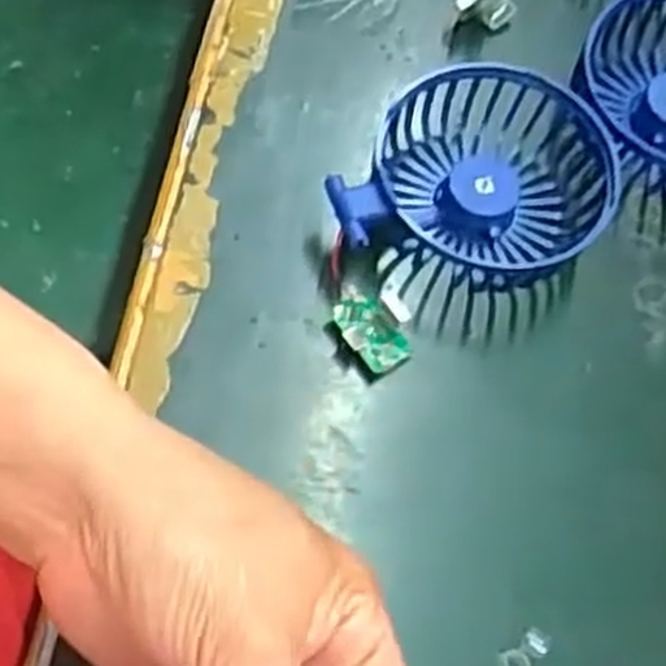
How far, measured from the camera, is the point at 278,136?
0.428m

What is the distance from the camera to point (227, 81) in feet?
1.422

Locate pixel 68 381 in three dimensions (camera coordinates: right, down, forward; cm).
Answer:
(-7.4, 1.3, 27.9)

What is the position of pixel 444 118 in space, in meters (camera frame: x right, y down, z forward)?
(0.043, -0.086, 0.430)

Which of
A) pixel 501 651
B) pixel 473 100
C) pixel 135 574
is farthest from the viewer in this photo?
pixel 473 100

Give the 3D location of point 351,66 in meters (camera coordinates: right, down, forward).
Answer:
(0.006, -0.111, 0.444)

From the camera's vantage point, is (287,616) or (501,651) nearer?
(287,616)

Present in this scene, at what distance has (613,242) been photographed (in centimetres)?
42.9

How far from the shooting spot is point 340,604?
0.274 meters

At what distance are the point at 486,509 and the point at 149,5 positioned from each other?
1.067m

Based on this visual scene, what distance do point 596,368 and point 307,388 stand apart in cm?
10.9

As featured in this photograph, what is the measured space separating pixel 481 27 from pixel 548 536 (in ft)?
0.726

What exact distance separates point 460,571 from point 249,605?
133 millimetres

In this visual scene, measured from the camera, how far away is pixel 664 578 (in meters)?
0.372

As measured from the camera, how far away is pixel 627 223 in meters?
0.432

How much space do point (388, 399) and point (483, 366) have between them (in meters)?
0.041

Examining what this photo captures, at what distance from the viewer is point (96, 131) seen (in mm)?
1229

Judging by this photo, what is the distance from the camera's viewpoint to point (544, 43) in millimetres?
474

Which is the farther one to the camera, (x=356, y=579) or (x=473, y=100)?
(x=473, y=100)

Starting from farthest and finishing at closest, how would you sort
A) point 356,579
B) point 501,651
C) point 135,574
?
point 501,651, point 356,579, point 135,574

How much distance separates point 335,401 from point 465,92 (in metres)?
0.136

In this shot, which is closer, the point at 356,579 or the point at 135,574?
the point at 135,574

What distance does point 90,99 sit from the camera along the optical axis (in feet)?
4.070
